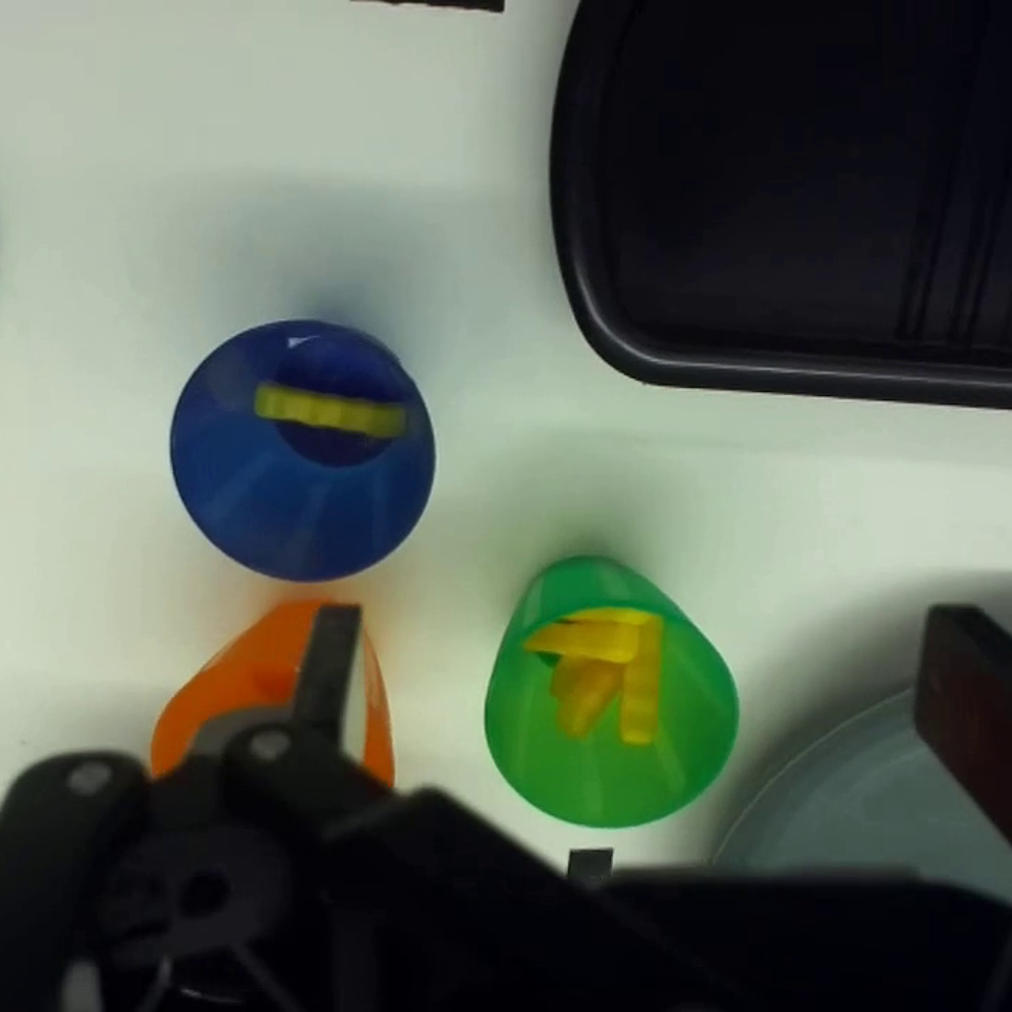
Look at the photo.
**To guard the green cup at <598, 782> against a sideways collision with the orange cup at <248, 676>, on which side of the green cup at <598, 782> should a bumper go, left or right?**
Left

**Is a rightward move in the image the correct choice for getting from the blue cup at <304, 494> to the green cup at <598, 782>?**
Yes

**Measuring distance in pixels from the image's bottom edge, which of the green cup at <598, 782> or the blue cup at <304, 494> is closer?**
The green cup

